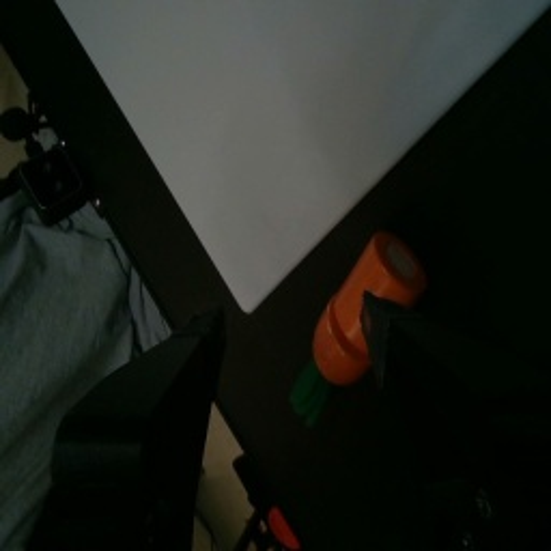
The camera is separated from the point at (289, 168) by 20.5 centimetres.
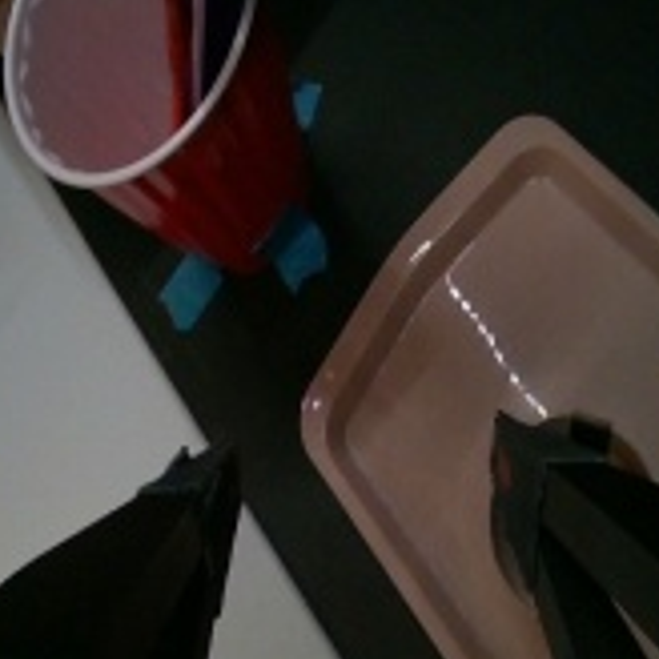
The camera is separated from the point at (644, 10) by 29.9 centimetres.
